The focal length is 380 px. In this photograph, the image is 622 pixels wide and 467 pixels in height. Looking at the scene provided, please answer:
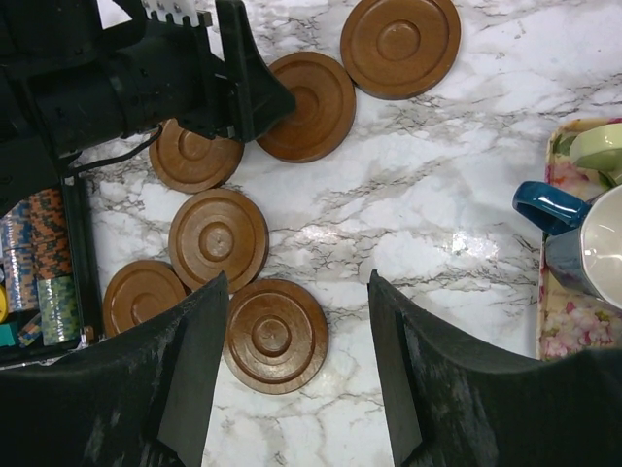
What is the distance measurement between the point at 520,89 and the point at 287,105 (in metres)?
0.21

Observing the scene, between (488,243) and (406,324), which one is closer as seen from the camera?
(406,324)

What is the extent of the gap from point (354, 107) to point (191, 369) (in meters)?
0.31

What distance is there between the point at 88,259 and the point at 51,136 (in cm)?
24.2

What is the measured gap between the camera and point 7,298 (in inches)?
16.21

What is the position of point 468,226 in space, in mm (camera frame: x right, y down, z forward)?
(137, -8, 336)

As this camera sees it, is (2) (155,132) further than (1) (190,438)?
Yes

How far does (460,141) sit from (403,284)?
139 mm

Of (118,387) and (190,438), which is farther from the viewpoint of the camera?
(190,438)

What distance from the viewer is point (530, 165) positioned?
1.071 ft

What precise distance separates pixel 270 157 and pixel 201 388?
303mm

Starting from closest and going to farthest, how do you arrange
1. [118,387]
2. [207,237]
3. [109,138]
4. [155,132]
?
[118,387] → [109,138] → [207,237] → [155,132]

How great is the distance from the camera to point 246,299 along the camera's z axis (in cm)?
37.7

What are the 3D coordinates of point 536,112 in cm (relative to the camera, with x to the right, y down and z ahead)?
(19.4, -10.7, 32.7)

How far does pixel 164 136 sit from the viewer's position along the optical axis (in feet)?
1.36

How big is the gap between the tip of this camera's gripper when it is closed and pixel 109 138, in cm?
18.2

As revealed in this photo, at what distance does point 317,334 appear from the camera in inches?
13.95

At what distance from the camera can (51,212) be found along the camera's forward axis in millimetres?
407

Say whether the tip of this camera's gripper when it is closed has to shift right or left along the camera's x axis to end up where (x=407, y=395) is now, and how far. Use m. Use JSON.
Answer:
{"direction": "right", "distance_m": 0.028}

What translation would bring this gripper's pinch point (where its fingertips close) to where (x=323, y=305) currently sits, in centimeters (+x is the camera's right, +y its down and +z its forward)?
(1.5, 4.8, 21.6)

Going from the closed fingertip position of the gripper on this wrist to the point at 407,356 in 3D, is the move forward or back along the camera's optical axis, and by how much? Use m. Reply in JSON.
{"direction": "back", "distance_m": 0.061}

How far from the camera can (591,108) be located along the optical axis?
0.32 metres

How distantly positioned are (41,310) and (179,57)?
31.3 cm

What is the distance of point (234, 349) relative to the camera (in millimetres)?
376

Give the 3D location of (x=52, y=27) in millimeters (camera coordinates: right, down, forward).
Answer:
(-128, -102, 186)

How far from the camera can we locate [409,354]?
0.09m

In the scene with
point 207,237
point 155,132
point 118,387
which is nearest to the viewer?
point 118,387
